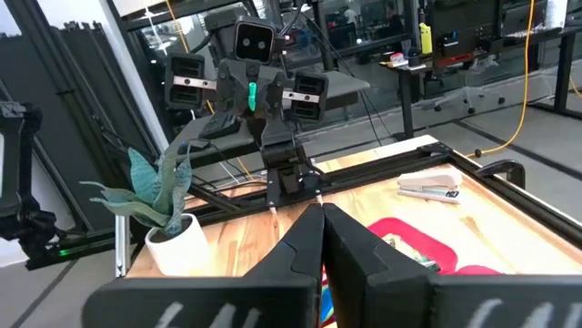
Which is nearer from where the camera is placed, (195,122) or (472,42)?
(195,122)

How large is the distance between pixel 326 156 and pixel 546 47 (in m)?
2.986

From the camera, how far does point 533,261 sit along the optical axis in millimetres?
392

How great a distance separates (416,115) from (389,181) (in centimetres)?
320.7

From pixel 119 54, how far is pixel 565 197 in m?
3.898

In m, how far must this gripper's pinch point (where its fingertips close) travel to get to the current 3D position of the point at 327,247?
0.023

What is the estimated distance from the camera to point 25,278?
221.9 centimetres

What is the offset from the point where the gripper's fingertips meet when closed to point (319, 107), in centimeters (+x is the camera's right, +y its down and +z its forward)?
(2.0, -9.3, 28.0)

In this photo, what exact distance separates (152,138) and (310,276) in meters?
3.573

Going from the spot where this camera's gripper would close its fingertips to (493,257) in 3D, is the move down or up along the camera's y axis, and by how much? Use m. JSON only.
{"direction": "down", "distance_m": 0.114}

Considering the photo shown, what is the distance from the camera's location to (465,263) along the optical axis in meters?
0.414

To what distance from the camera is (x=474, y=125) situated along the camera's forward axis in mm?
2918

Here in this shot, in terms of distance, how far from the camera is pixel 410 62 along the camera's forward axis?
90.18 inches

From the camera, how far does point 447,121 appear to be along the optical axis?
3154 millimetres

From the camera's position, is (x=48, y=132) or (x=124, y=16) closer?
(x=48, y=132)

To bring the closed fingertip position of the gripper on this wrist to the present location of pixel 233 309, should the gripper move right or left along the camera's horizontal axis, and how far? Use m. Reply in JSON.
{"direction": "left", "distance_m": 0.018}

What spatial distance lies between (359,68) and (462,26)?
1555 mm

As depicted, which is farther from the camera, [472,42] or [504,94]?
[504,94]

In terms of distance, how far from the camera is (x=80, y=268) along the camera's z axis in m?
2.184

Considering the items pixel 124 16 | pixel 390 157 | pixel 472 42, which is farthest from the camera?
pixel 124 16

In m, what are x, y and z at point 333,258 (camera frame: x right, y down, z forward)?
(0.011, 0.027, 0.084)

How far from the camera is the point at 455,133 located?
111.54 inches

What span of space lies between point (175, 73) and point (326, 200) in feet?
1.395

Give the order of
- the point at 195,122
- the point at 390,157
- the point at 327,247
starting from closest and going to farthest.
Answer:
1. the point at 327,247
2. the point at 390,157
3. the point at 195,122

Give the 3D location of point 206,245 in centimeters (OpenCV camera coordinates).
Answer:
(-17.9, 16.3, 58.7)

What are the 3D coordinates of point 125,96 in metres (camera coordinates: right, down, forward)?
(-1.746, -0.687, 2.976)

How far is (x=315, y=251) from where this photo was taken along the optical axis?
6.8 centimetres
